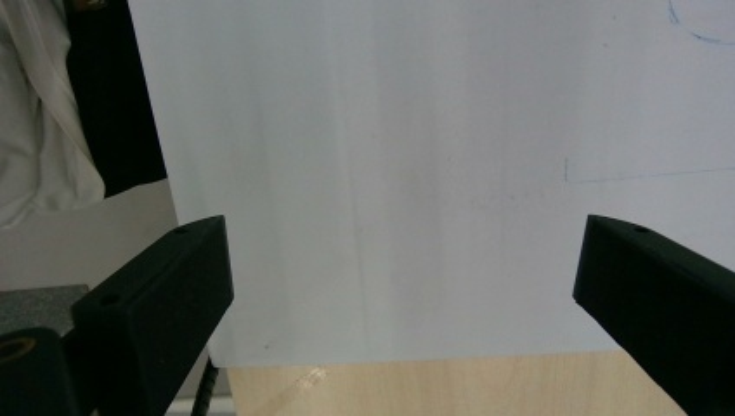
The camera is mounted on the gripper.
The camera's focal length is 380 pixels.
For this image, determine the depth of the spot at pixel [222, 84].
Its depth is about 26.3 centimetres.
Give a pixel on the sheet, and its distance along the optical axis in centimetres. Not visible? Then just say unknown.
[390, 174], 27.5 centimetres
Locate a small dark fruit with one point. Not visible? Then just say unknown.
unknown
